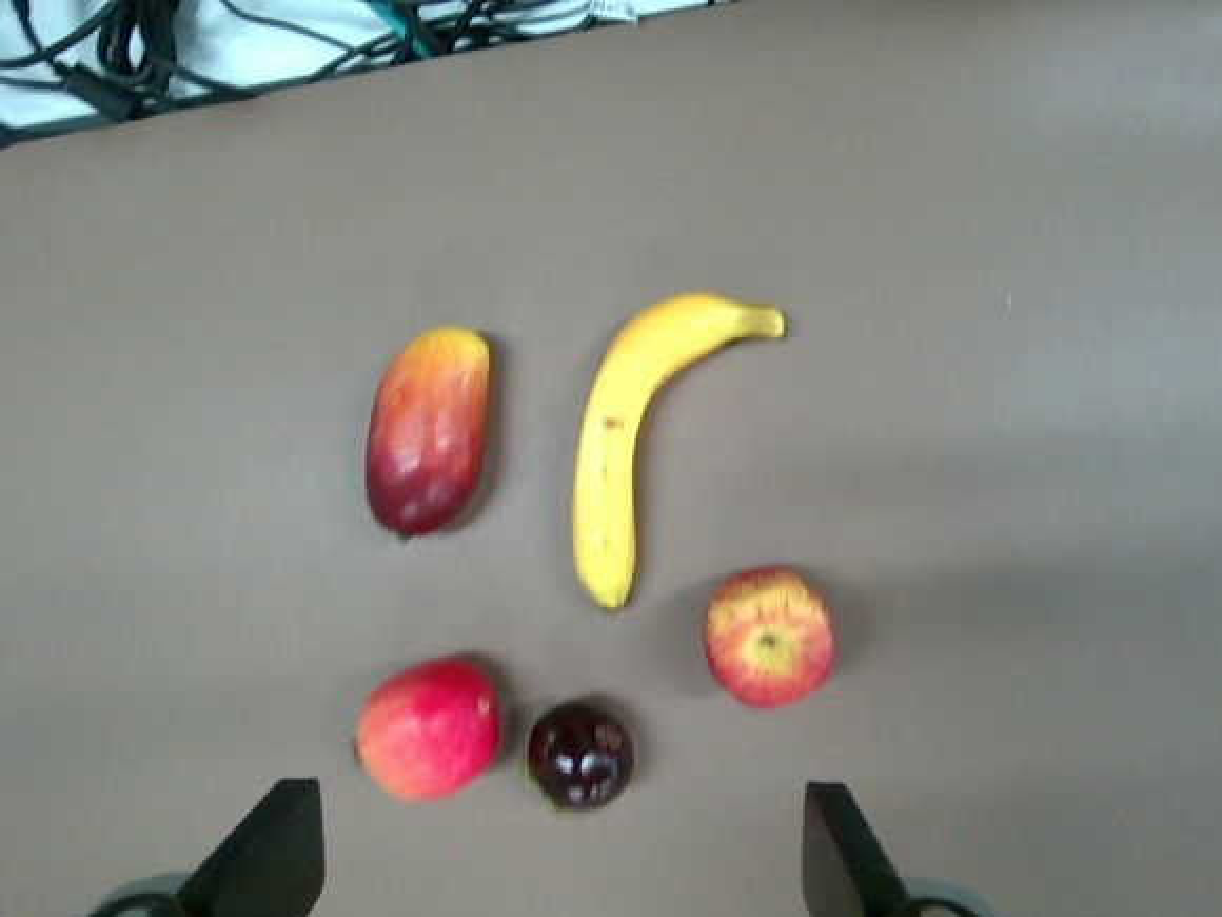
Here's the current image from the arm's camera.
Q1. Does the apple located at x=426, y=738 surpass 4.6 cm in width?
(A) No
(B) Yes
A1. (B)

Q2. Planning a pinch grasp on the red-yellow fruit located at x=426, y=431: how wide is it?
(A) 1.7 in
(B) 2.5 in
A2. (B)

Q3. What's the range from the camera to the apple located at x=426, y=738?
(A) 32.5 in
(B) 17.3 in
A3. (B)

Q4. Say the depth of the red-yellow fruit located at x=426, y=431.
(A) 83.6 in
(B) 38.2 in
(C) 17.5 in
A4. (C)

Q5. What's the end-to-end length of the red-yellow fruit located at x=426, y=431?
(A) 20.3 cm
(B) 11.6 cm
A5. (B)

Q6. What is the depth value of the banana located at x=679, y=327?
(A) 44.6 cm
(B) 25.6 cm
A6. (A)

